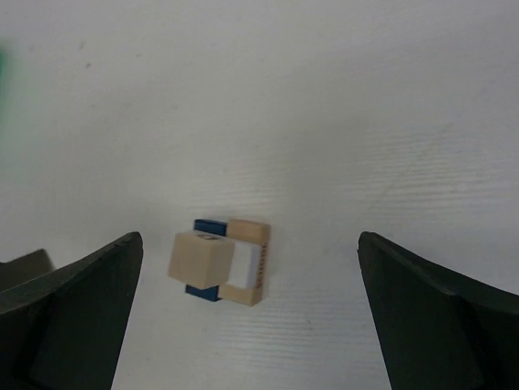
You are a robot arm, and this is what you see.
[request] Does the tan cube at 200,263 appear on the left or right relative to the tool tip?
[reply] left
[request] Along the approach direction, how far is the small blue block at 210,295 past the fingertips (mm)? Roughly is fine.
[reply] roughly 30 mm
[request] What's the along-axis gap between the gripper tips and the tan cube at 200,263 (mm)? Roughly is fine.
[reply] roughly 32 mm
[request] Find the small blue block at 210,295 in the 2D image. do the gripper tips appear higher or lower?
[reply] higher
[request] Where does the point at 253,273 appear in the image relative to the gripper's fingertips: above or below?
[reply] below
